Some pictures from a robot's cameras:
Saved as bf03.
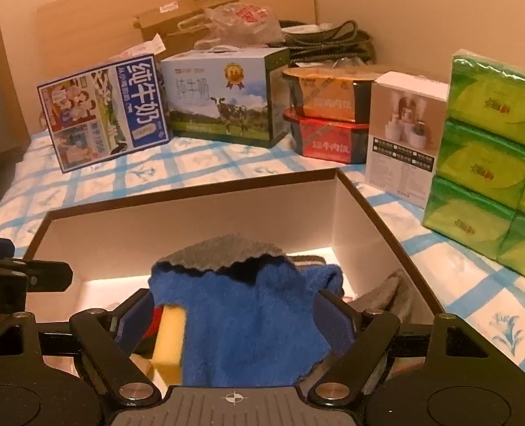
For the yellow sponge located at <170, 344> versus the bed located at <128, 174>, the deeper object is the bed.
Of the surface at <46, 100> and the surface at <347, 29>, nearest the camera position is the surface at <46, 100>.
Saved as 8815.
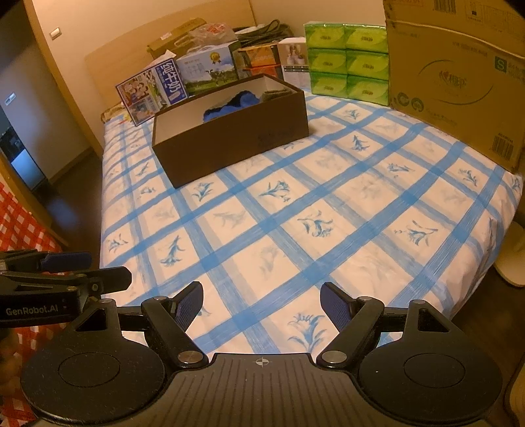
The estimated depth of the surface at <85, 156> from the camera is 2.366 meters.
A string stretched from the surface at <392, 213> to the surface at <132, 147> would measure 0.850 meters.
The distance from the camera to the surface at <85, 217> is 1.615 meters.
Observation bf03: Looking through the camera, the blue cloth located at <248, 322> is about 0.259 meters away.
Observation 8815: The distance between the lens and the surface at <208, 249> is 0.396 meters.
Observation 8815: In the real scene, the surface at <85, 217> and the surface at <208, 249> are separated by 1.818 meters, point to point.
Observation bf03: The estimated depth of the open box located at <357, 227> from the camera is 0.341 meters.
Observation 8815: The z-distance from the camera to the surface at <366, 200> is 0.389 meters.
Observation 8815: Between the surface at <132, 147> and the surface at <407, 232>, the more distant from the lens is the surface at <132, 147>.
